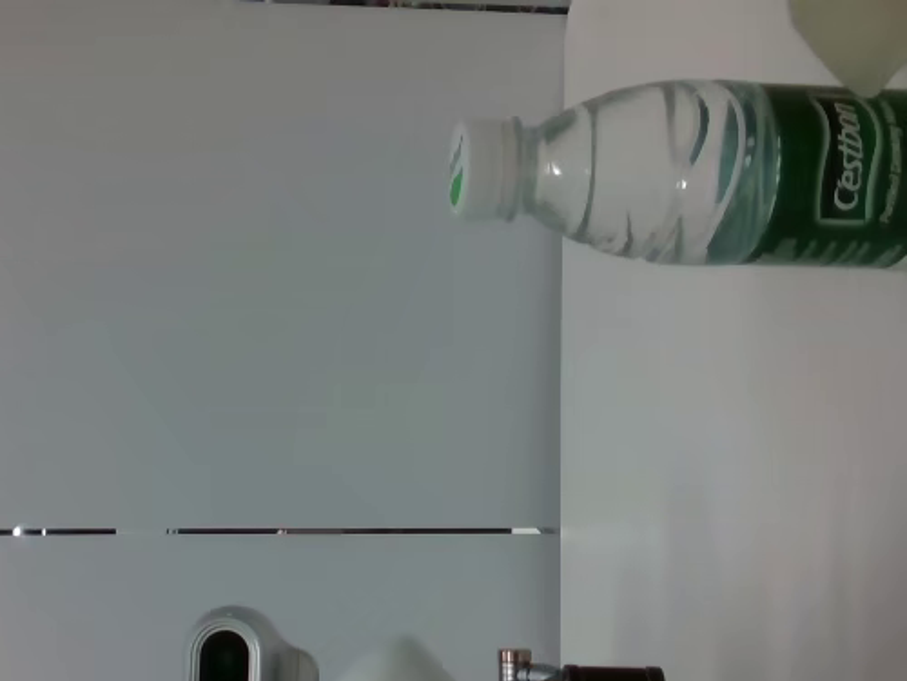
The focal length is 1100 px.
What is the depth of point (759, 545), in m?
0.53
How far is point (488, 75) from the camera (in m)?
0.85
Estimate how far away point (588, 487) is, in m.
0.79
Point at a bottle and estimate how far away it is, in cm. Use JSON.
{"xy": [672, 171], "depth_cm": 34.6}
